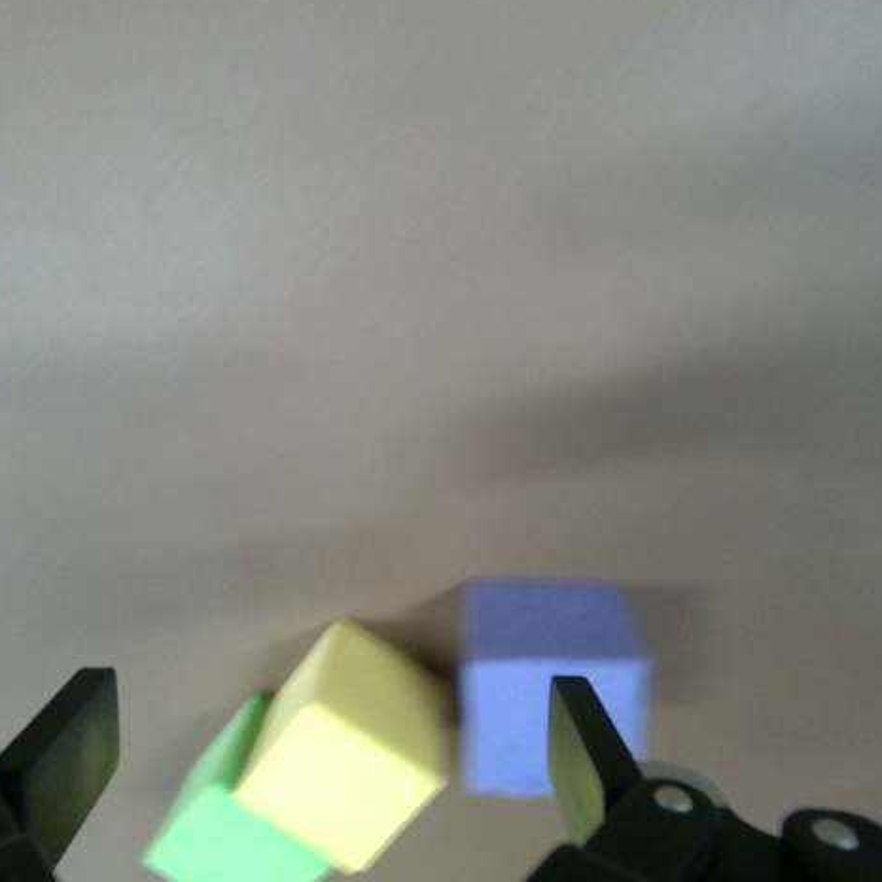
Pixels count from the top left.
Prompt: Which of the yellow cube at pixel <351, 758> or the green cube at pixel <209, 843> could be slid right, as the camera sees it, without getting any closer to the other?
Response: the yellow cube

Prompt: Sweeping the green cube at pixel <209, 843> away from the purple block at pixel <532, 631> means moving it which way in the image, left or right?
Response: left

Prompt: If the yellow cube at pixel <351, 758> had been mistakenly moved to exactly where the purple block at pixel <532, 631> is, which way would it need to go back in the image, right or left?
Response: left

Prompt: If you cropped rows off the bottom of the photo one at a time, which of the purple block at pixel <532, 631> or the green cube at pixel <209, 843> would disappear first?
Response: the green cube

